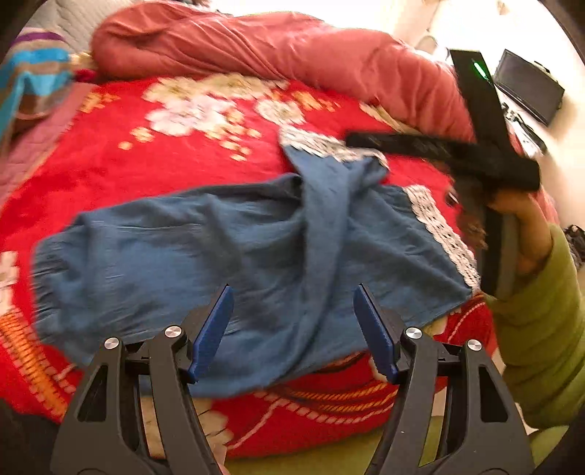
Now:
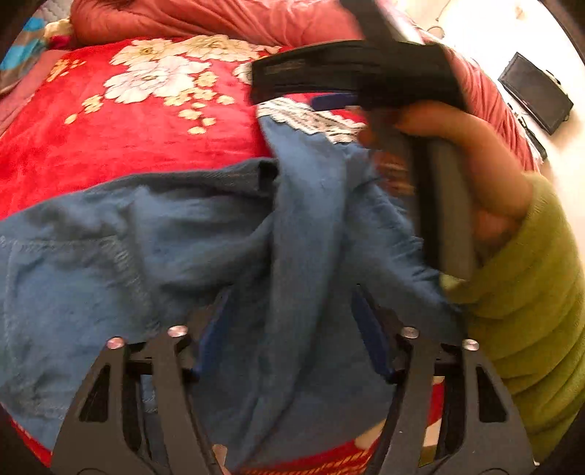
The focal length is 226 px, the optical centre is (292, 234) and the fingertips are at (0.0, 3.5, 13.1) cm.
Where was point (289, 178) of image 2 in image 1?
[311, 186]
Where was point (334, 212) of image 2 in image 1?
[342, 208]
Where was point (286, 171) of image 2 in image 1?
[308, 182]
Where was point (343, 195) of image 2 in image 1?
[348, 197]
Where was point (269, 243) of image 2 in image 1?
[301, 224]
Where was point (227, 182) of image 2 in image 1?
[269, 190]
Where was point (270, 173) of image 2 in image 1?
[298, 183]
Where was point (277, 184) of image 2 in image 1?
[302, 189]
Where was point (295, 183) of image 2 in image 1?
[315, 189]
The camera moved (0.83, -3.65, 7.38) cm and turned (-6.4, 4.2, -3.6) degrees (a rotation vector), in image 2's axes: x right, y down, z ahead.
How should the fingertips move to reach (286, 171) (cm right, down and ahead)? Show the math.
Match in image 1: (308, 182)
Lens distortion: small
With the camera's turn undone = (308, 182) rotated by (6.4, -4.2, 3.6) degrees = (296, 155)
Shift in y = 155 - 171 = -16 px
Pixels from centre = 155 - 234 = -79 px
Depth = (focal length * move down - pixels from centre * move ahead) / shift = (226 * (-3.65) - (-79) * 7.38) / (-16) = (-824.9 - (-583.02)) / (-16) = -241.88 / (-16) = 15.1 cm
Right of the camera = (x - centre x) * depth / focal length = (286 - 292) * 15.1 / 226 = -0.4 cm
Down from the camera = (y - centre y) * depth / focal length = (171 - 234) * 15.1 / 226 = -4.2 cm
From the fingertips = (right, down, depth) - fingertips = (-0.4, -4.2, 15.1) - (0.0, 3.5, 13.1) = (-0.4, -7.7, 2.0) cm
Is that point where the fingertips would close? no
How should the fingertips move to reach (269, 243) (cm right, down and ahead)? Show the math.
Match in image 1: (301, 224)
Lens distortion: small
With the camera's turn undone = (301, 224) rotated by (6.4, -4.2, 3.6) degrees = (286, 199)
Shift in y = 199 - 243 = -44 px
Pixels from centre = 199 - 234 = -35 px
Depth = (focal length * move down - pixels from centre * move ahead) / shift = (226 * (-3.65) - (-35) * 7.38) / (-44) = (-824.9 - (-258.3)) / (-44) = -566.6 / (-44) = 12.9 cm
Right of the camera = (x - centre x) * depth / focal length = (269 - 292) * 12.9 / 226 = -1.3 cm
Down from the camera = (y - centre y) * depth / focal length = (243 - 234) * 12.9 / 226 = 0.5 cm
From the fingertips = (right, down, depth) - fingertips = (-1.3, 0.5, 12.9) - (0.0, 3.5, 13.1) = (-1.3, -3.0, -0.2) cm
Is that point where the fingertips would close? no
